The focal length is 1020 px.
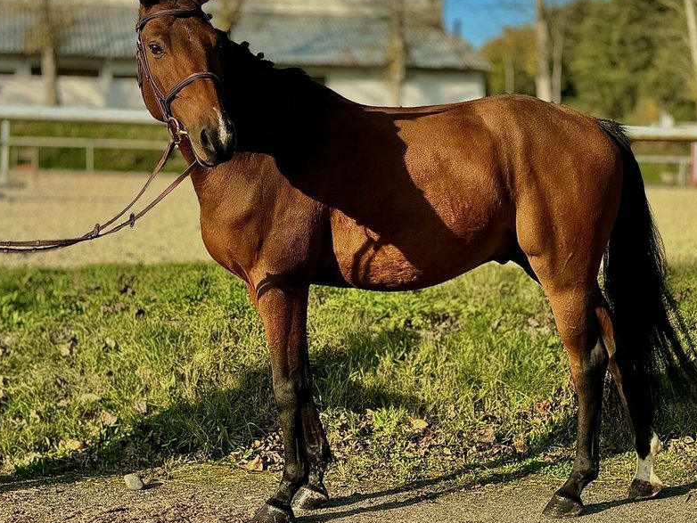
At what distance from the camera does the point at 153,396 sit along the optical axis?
5.44m

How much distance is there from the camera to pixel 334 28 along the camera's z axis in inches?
1727

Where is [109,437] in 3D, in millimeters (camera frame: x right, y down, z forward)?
(-1195, 881, 5157)

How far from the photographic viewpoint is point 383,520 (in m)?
4.13

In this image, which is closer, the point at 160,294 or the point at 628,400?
the point at 628,400

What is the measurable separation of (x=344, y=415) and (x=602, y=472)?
1.33 m

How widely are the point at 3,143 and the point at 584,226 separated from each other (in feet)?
50.8

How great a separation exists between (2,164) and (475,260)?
16674mm

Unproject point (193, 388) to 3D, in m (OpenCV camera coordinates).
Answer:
(-0.83, 0.68, 5.49)

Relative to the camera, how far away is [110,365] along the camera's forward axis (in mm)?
5723

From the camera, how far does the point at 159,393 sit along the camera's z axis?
5.45 m

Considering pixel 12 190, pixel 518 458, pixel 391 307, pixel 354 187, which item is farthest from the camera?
pixel 12 190

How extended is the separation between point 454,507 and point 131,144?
2449cm

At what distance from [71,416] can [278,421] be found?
106cm

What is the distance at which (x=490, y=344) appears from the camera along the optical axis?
5.81m

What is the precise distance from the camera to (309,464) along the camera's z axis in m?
4.32

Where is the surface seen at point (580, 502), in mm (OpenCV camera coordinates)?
(957, 991, 4196)

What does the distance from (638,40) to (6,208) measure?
180ft

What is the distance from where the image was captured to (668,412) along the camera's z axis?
5.30 m

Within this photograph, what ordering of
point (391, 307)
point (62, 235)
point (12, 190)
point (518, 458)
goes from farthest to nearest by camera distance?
point (12, 190)
point (62, 235)
point (391, 307)
point (518, 458)

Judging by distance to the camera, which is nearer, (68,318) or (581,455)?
(581,455)

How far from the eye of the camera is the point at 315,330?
6.00m

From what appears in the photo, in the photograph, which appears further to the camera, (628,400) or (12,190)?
(12,190)
